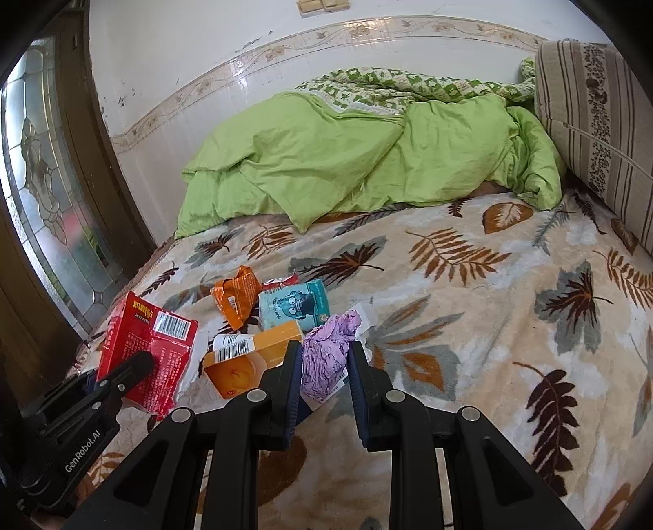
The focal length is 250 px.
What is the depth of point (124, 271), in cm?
83.0
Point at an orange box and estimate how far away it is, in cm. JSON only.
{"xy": [253, 359], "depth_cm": 21.9}
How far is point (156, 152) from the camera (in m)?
0.818
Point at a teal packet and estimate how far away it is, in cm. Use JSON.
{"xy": [294, 306], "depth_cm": 26.7}
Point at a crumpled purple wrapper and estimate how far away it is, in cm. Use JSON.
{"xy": [327, 359], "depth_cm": 11.5}
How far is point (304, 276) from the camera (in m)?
0.372
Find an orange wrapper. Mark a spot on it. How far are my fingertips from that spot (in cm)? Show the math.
Where the fingertips would meet: at (324, 350), depth ~ 12.9 cm
Orange wrapper: at (237, 300), depth ~ 30.6 cm
Forward = object depth - fingertip depth = 30.6 - 12.9 = 17.7 cm
Right of the fingertips ~ -10.9 cm
Down from the fingertips ~ -1.3 cm
Distance = sqrt(forward**2 + right**2 + down**2) = sqrt(17.7**2 + (-10.9)**2 + (-1.3)**2) = 20.8 cm
